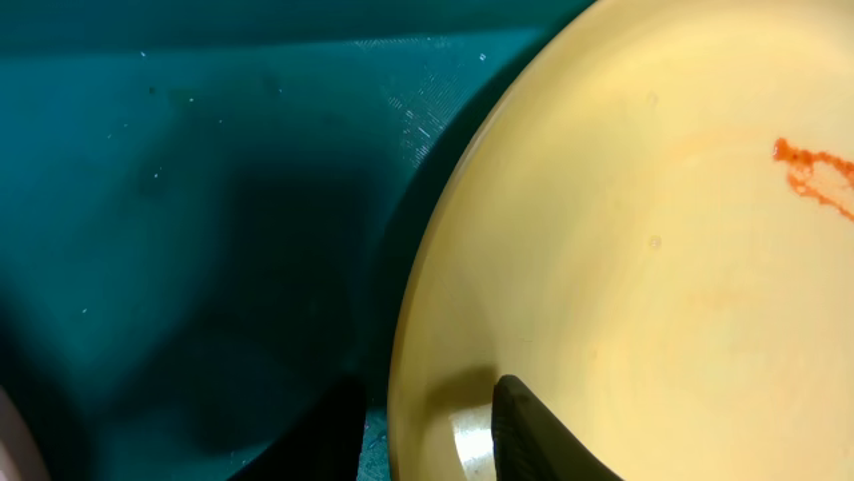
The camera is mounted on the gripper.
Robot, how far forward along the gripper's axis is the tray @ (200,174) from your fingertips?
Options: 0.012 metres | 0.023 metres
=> 0.012 metres
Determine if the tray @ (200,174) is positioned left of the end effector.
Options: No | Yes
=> Yes
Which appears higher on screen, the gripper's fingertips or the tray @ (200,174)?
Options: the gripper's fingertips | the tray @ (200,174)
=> the tray @ (200,174)
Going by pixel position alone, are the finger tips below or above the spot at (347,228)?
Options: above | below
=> below
